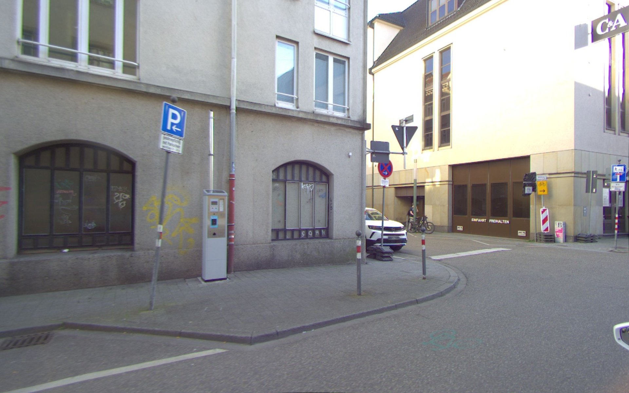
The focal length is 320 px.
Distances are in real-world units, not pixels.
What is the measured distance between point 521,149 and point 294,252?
46.8 feet

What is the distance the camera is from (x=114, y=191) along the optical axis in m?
6.16

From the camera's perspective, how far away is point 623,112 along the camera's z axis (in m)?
16.5

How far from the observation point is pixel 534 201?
15.6 metres

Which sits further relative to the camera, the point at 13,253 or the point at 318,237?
the point at 318,237

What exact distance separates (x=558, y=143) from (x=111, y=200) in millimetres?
17385

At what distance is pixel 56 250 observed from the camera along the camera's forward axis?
5.58 m

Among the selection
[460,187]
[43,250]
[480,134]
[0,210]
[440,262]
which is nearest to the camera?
[0,210]

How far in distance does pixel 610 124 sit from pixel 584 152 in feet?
8.82

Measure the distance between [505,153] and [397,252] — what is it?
10508 millimetres

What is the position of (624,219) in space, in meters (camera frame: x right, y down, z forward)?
(15.75, 1.00, 16.52)

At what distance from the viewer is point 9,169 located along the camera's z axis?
512cm

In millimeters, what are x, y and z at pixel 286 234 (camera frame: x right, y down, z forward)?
(-747, 844, 7920)

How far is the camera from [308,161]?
26.9ft

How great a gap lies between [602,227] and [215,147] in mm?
18709

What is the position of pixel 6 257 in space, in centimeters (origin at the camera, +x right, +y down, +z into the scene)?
(-490, 89, 509)

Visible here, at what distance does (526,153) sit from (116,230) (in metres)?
17.4

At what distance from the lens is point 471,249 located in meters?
11.1

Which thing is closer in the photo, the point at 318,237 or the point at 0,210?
the point at 0,210

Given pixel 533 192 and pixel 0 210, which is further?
pixel 533 192

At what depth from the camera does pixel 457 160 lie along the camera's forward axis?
19588 millimetres

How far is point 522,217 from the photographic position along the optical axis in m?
15.8

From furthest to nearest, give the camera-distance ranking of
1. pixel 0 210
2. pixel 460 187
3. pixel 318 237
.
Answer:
pixel 460 187 → pixel 318 237 → pixel 0 210
